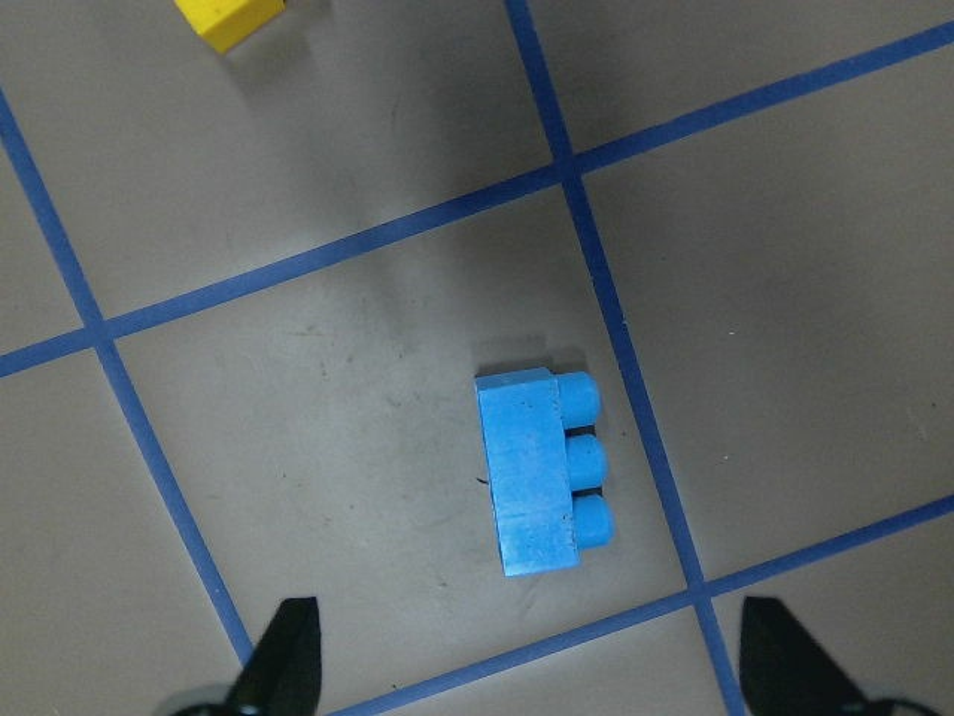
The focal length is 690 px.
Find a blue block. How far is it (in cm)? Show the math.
Pixel: (538, 466)
Edges: (534, 368), (562, 566)
Size in pixels = sqrt((562 - 534)^2 + (566 - 368)^2) = 200 px
Actual size: about 9.6 cm
Distance from the camera = focal length * actual size / size in pixels = 690 * 9.6 / 200 = 33.1 cm
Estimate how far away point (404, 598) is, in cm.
36.4
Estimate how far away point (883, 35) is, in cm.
32.8
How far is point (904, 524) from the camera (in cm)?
37.4
